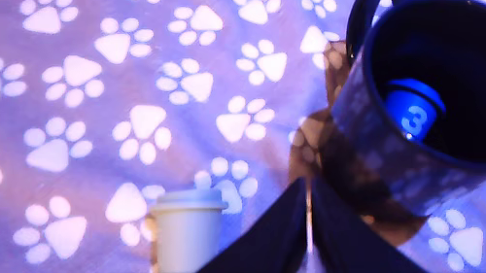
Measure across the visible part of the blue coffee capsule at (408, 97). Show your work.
Actual size ≈ 3.0 cm
Edge pixels: (396, 80), (430, 126)
Size in pixels = √((430 − 396)² + (126 − 80)²) = 57 px
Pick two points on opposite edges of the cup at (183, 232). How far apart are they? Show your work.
Actual size ≈ 2.9 cm
Edge pixels: (157, 236), (219, 228)
Size in pixels = √((219 − 157)² + (236 − 228)²) = 63 px
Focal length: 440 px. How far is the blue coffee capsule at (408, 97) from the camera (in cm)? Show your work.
Depth = focal length × actual size / size in pixels = 440 × 3.0 / 57 = 23.2 cm
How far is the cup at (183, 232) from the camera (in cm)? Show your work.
Depth = focal length × actual size / size in pixels = 440 × 2.9 / 63 = 20.3 cm
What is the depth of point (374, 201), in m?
0.22
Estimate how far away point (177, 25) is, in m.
0.28
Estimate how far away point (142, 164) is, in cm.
23.4
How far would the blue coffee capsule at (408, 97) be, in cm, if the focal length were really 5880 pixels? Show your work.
Depth = focal length × actual size / size in pixels = 5880 × 3.0 / 57 = 309.5 cm
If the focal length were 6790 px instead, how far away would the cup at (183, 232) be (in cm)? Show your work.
Depth = focal length × actual size / size in pixels = 6790 × 2.9 / 63 = 312.6 cm
